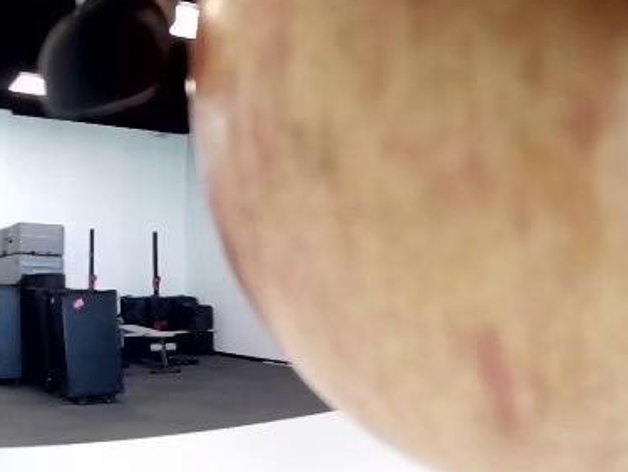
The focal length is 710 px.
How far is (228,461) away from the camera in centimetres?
51.3

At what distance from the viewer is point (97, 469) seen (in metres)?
0.47

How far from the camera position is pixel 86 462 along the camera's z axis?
48.3cm

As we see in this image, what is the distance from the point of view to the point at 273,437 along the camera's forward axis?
1.944 feet

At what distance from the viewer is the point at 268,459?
1.707ft
